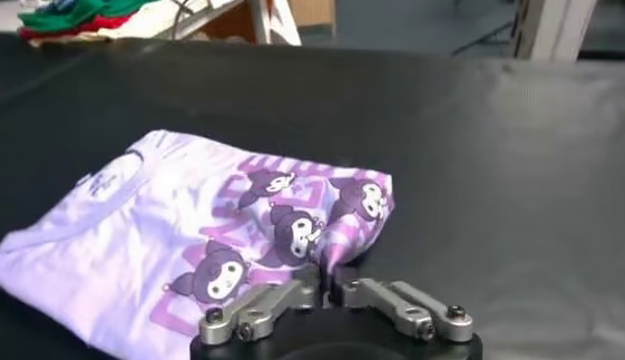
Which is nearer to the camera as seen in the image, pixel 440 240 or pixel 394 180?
pixel 440 240

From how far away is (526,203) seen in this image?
24.0 cm

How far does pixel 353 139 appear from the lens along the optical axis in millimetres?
354

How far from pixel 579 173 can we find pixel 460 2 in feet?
8.34

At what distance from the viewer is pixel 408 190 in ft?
0.93

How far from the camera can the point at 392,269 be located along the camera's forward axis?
25.5 cm

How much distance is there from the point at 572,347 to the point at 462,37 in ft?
7.20

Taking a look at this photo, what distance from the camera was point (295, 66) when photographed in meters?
0.52

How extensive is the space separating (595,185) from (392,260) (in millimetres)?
135

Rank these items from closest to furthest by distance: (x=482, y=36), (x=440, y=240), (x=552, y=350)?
(x=552, y=350) < (x=440, y=240) < (x=482, y=36)

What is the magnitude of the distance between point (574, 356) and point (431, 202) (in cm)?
12.2

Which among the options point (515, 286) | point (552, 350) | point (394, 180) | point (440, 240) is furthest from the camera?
point (394, 180)

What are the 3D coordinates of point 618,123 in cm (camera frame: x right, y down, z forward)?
(21.6, -4.0, 26.1)

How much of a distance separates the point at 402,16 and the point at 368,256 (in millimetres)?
2619

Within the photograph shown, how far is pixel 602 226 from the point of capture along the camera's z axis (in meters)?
0.21

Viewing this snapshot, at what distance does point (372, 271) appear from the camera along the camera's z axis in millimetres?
261

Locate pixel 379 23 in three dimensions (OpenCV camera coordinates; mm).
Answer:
(464, -1084, 2574)

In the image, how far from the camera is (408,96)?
14.70 inches

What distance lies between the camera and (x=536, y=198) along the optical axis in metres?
0.24

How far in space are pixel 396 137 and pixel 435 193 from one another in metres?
0.08

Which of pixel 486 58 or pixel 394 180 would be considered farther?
pixel 486 58

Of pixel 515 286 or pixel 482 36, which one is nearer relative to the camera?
pixel 515 286

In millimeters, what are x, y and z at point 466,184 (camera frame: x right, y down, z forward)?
(112, 3, 268)
